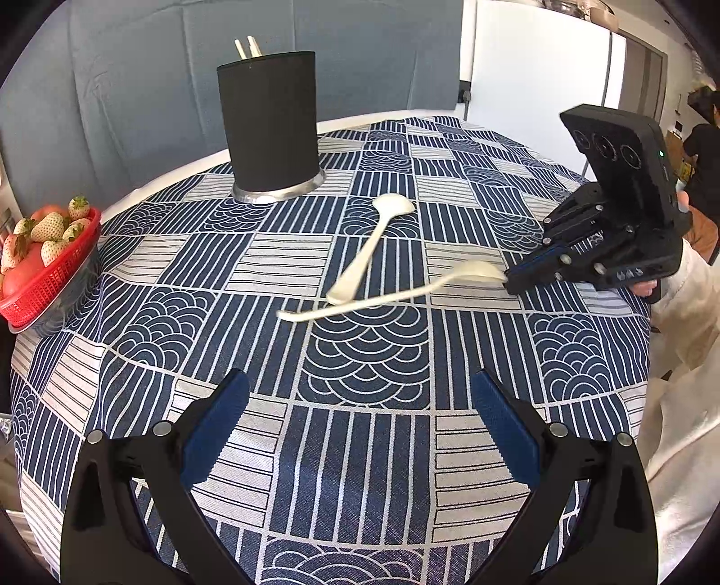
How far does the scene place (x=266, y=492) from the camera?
0.10 m

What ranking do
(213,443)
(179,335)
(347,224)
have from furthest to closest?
(347,224) → (179,335) → (213,443)

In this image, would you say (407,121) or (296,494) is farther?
(407,121)

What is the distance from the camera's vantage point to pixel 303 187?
0.28 m

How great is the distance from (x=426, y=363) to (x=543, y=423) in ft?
0.29

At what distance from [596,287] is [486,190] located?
0.23 metres

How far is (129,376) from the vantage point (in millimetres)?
132

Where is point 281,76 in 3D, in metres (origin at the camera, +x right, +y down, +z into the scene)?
(-0.071, -0.199, 0.189)

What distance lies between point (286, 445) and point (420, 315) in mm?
112

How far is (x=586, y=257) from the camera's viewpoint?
0.438ft

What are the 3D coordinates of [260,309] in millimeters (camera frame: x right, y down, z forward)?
(-65, 11, 177)

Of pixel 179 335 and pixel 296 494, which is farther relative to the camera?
pixel 179 335

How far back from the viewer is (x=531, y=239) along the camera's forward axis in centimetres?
24.2

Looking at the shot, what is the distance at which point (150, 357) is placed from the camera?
14.4cm

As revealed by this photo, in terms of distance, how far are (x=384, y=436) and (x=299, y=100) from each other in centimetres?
28.6

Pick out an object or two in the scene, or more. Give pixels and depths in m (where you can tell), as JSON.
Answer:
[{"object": "spoon", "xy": [387, 297], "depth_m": 0.186}, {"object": "blue patterned cloth", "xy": [360, 450], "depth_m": 0.119}, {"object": "white fridge", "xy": [540, 68]}, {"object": "black utensil holder", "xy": [270, 124], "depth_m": 0.221}]

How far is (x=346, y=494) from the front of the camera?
0.10 m

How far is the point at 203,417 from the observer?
7.1 centimetres
